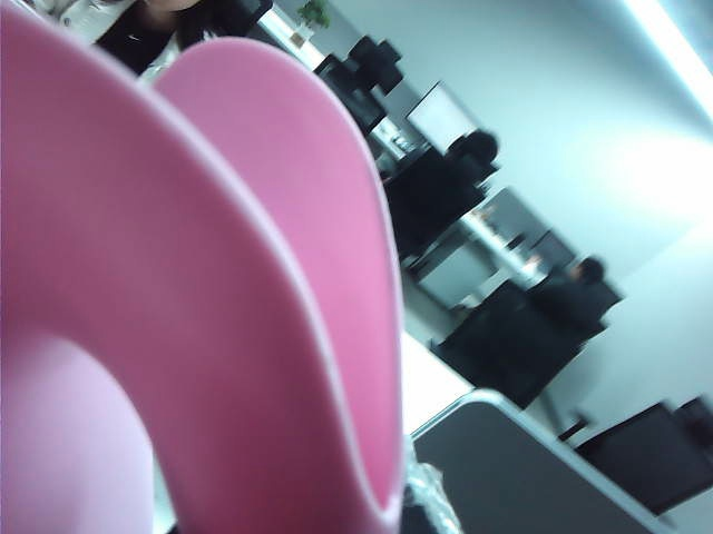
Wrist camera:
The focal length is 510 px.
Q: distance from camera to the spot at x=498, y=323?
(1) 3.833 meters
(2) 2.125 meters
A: 2
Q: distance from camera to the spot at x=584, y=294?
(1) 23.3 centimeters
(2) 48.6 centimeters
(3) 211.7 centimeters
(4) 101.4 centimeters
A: 3
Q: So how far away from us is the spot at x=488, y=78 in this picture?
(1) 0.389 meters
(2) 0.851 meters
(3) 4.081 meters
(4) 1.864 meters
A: 3
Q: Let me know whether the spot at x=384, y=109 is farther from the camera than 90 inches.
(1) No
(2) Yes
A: 2
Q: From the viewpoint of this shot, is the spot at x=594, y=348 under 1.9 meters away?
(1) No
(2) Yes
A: 1
